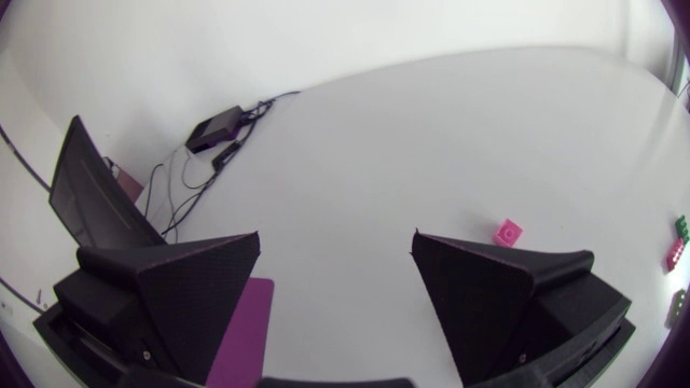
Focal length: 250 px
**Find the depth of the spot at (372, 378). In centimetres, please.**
22.7 centimetres

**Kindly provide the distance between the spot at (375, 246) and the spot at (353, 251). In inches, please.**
1.4 inches

